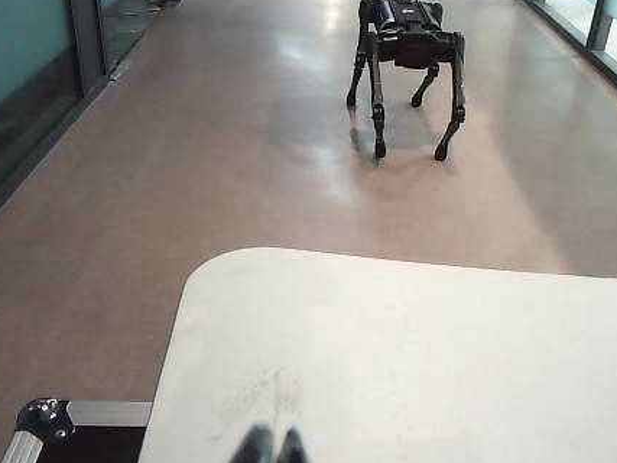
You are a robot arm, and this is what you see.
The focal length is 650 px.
(1) Estimate how far from the lens the bare table near (x=515, y=394) is.
Solution: 0.33 meters
(2) Is point (x=460, y=323) further back in the scene than point (x=162, y=45)? (Y/N)
Solution: N
(3) Point (x=0, y=77) — depth?
Solution: 1.83 meters
(4) Which would the camera see as farther away: point (x=107, y=155) or point (x=166, y=262)?
Solution: Point (x=107, y=155)
(5) how far is it point (x=460, y=323) to the bare table near (x=515, y=394)
Solution: 0.05 meters
(6) How far off is point (x=548, y=204) from whoever took this picture?
Solution: 1.94 meters
